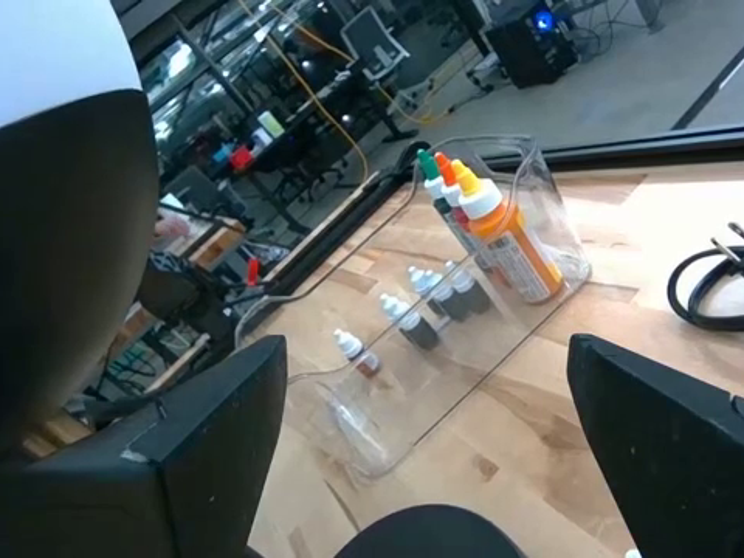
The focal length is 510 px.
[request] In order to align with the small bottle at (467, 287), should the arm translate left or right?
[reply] right
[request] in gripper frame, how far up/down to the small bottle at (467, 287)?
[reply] 8.7 cm down
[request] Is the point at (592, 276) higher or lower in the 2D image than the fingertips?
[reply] higher
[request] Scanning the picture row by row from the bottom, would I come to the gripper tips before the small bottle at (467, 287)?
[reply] yes
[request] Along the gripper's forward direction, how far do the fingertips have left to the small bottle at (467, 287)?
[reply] 26.1 cm
